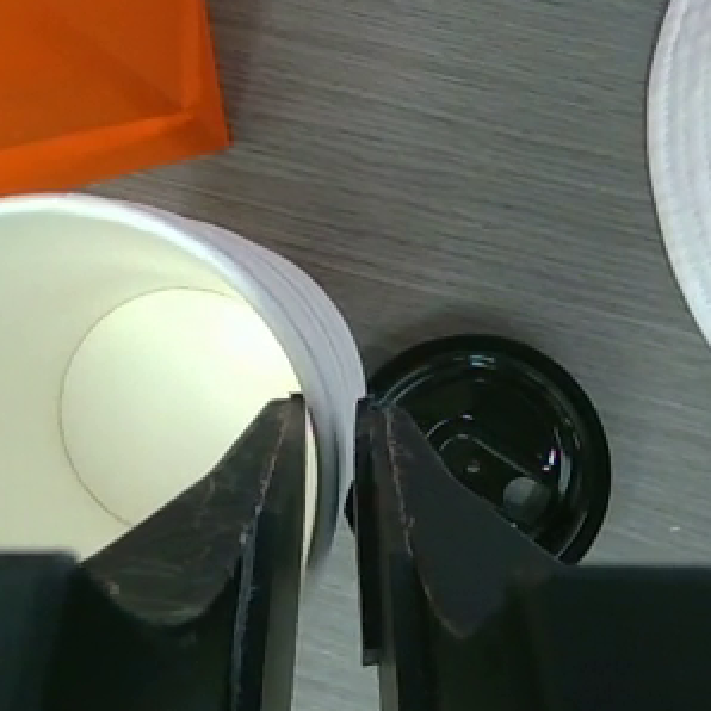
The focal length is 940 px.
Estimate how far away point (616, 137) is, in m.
0.329
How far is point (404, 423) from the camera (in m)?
0.133
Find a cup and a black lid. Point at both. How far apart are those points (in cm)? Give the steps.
Cup: pixel (44, 363), depth ≈ 19.9 cm
Black lid: pixel (509, 423), depth ≈ 31.5 cm
Offset in the image plane ≈ 12.1 cm
Depth offset = 31.5 − 19.9 = 11.6 cm
Straight-line distance = √(offset in the image plane² + depth offset²) = √(12.1² + 11.6²) = 16.8 cm
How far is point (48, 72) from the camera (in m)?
0.219
